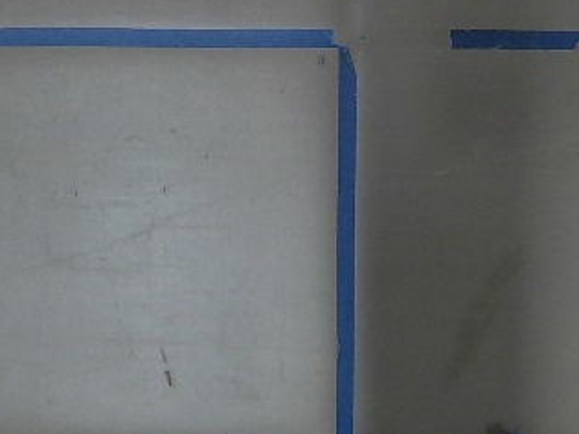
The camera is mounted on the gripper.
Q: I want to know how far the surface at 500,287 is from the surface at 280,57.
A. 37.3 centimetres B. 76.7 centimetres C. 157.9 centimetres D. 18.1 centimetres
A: D
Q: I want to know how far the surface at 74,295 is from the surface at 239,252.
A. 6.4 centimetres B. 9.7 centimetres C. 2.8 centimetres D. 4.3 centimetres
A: B
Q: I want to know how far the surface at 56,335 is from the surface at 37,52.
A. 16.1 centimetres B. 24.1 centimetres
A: A
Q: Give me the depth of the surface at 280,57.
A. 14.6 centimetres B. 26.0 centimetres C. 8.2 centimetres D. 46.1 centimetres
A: D
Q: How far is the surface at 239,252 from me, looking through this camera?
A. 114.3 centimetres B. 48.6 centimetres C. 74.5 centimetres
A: B
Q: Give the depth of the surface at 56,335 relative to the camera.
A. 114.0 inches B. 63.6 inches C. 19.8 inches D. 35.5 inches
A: C
